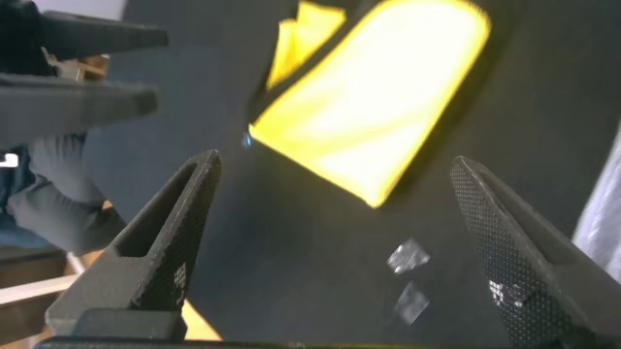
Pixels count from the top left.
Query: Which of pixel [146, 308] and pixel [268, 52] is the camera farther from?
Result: Pixel [268, 52].
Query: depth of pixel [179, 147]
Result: 41.3 cm.
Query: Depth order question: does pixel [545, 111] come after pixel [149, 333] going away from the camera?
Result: Yes.
